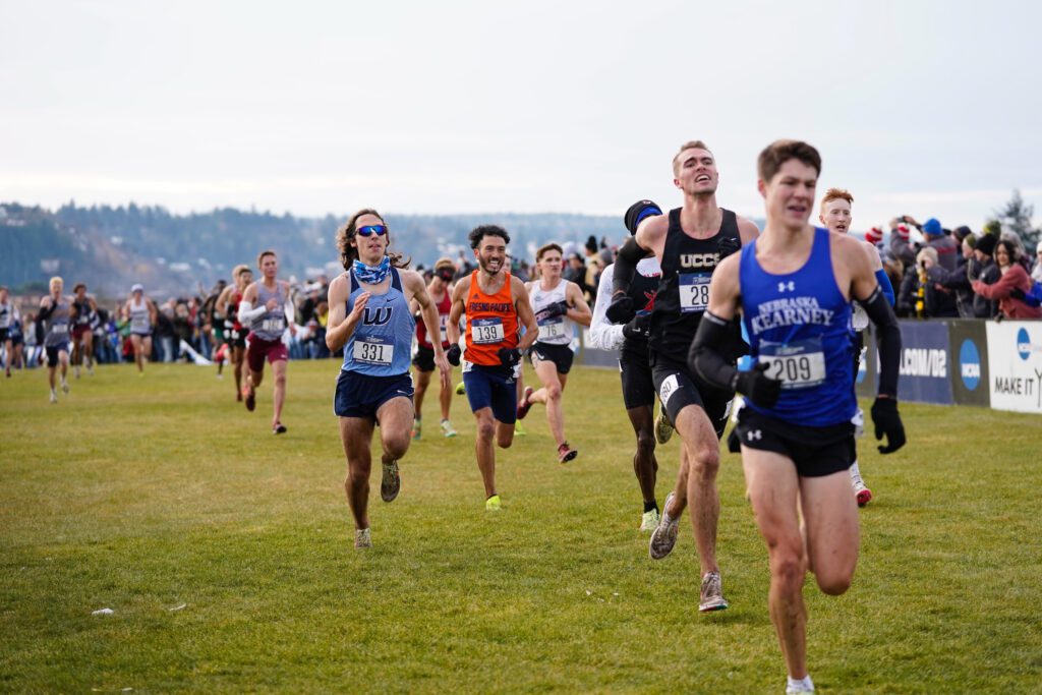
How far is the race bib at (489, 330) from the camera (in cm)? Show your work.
Edge pixels: (471, 331), (503, 331)
Real size ≈ 28.4 cm
Size in pixels = 503 - 471 = 32 px
Focal length ≈ 1330 px
Distance from the camera = focal length * real size / size in pixels = 1330 * 28.4 / 32 = 1180.4 cm
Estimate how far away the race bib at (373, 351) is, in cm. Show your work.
Edge pixels: (353, 350), (393, 354)
Real size ≈ 28.7 cm
Size in pixels = sqrt((393 - 353)^2 + (354 - 350)^2) = 40 px
Distance from the camera = focal length * real size / size in pixels = 1330 * 28.7 / 40 = 954.3 cm
